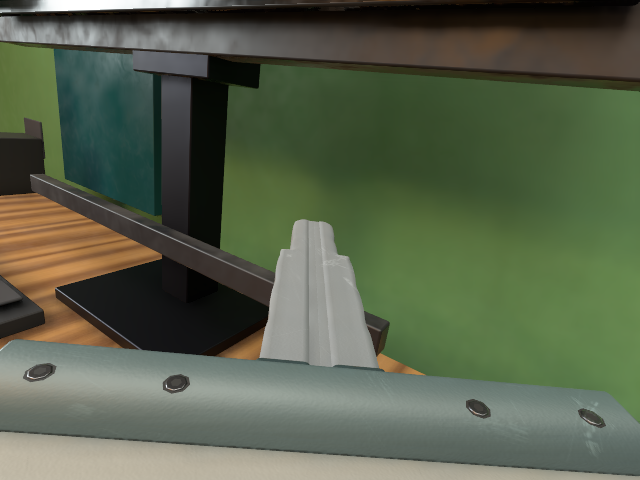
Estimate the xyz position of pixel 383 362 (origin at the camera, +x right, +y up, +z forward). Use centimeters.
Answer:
(7.2, -13.9, 41.5)

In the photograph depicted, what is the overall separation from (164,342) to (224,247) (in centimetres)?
48.2

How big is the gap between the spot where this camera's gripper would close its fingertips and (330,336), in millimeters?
107

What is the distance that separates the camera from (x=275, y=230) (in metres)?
0.747

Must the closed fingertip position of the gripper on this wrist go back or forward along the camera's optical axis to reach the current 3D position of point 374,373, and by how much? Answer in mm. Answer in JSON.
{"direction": "back", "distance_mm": 130}

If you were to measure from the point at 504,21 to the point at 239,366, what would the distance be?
0.755ft

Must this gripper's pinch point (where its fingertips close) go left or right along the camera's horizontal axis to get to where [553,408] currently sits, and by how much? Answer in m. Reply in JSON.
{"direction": "right", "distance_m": 0.053}

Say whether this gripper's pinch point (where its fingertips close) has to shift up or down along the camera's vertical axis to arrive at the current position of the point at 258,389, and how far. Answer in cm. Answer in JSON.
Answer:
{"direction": "down", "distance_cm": 2.8}

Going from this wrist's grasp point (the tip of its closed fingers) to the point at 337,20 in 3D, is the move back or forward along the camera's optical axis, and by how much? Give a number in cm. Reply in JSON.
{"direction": "forward", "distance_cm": 4.9}

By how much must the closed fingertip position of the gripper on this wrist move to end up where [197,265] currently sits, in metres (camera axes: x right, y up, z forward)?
(-0.115, -0.025, 0.152)

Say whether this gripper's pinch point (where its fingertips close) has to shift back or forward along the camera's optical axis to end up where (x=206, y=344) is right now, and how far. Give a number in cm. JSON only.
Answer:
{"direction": "forward", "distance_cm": 17.0}

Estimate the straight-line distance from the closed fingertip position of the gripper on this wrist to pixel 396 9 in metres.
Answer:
0.151

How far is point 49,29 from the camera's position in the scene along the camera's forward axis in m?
0.465

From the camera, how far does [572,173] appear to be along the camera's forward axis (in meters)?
0.460

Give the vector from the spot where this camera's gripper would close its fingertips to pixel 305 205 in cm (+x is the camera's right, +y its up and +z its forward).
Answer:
(-2.2, 6.6, 48.6)

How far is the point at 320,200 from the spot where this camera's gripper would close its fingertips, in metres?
0.471

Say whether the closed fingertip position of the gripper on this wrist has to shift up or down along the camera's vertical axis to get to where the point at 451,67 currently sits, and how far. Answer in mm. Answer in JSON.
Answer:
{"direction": "up", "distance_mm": 106}

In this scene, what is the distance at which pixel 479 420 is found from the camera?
0.070 meters

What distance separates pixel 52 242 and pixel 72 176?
531 millimetres

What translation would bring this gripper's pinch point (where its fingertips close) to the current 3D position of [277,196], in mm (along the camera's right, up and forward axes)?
(-79, 87, 518)
